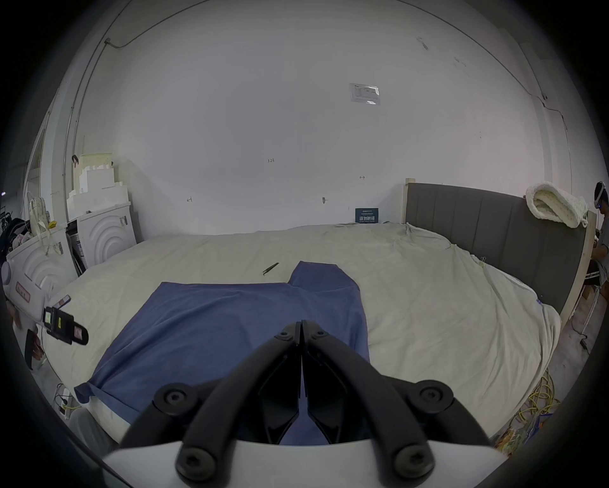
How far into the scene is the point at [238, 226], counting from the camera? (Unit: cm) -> ~121.6 centimeters
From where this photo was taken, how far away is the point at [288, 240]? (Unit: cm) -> ~91.8 centimeters
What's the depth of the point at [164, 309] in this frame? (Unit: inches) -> ~15.0 inches
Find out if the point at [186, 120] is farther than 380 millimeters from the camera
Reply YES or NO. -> YES
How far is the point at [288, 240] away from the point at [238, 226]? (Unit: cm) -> ~50.0 centimeters
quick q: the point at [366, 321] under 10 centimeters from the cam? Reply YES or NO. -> NO
